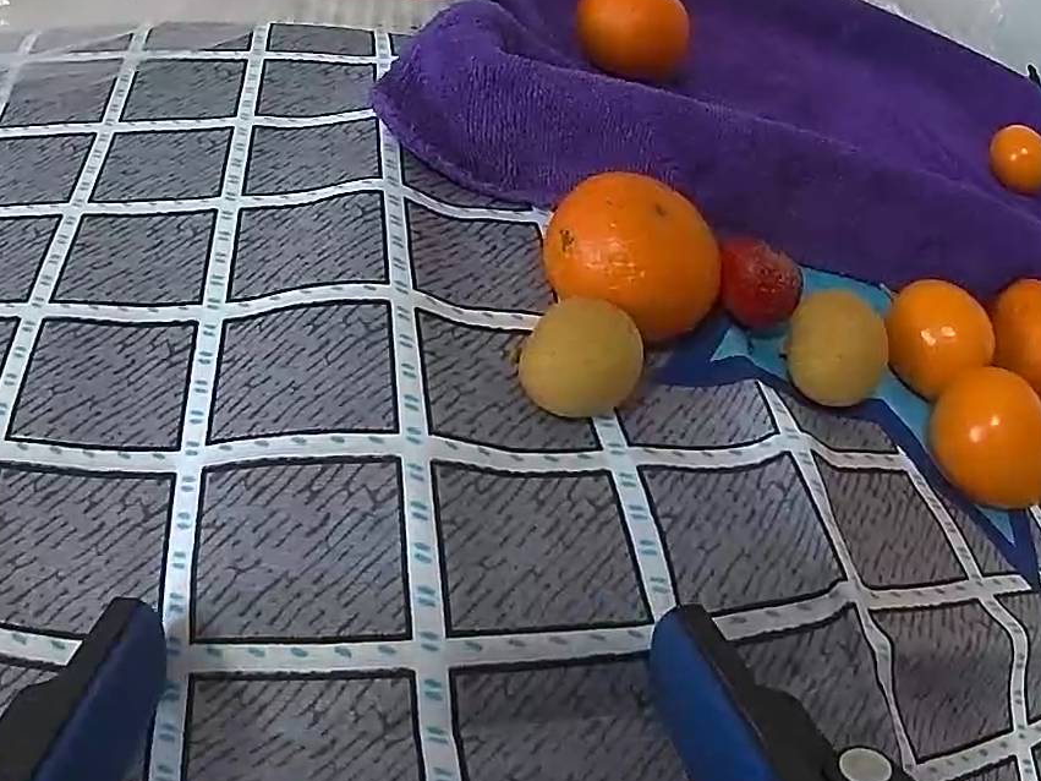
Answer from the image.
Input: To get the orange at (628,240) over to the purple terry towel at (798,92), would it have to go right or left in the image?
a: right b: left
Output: a: right
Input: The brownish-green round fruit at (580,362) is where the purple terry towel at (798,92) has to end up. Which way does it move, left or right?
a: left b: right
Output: a: left
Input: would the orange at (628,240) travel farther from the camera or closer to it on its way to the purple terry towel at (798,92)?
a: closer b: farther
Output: b: farther
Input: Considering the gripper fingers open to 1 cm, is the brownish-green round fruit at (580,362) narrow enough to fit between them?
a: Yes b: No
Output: b: No
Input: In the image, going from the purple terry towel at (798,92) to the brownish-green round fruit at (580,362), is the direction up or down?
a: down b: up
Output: a: down
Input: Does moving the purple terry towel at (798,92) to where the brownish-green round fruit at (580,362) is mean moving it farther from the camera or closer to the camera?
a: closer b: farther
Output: a: closer
